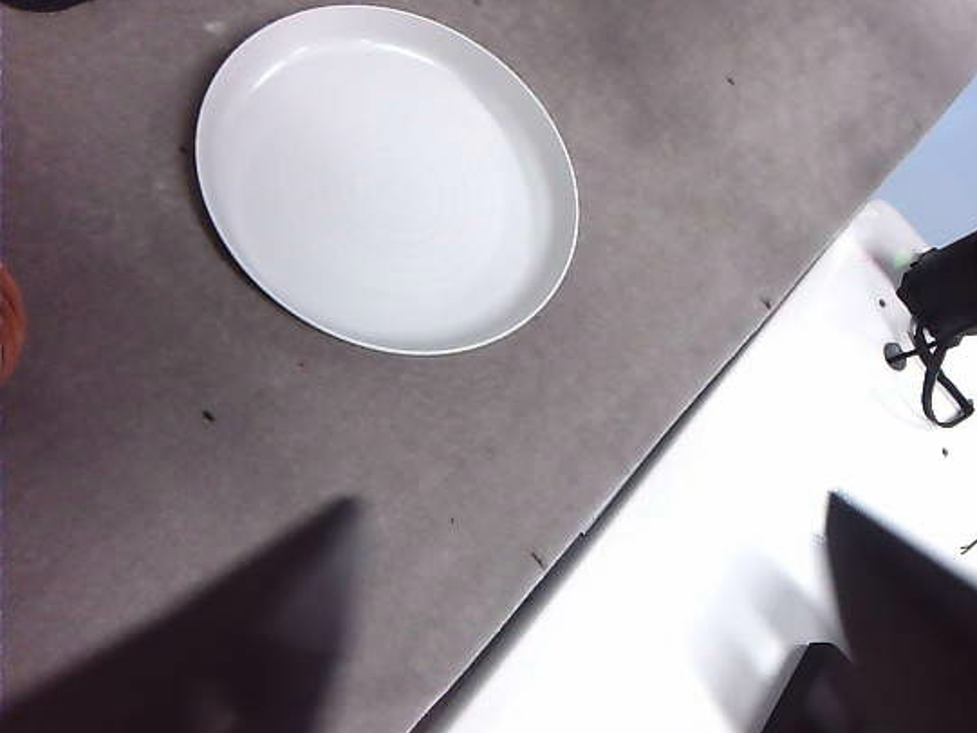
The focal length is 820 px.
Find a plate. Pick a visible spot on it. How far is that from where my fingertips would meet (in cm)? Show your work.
Where the fingertips would meet: at (598, 513), depth ≈ 12.3 cm
Plate: at (387, 176), depth ≈ 41.4 cm
Forward = object depth - fingertip depth = 41.4 - 12.3 = 29.1 cm
Right of the fingertips ≈ -10.4 cm
Down from the fingertips ≈ -10.1 cm
Distance = √(forward² + right² + down²) = √(29.1² + (-10.4)² + (-10.1)²) = 32.5 cm
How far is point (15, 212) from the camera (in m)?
0.33
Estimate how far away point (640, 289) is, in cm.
47.2
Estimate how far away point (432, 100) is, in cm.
44.1
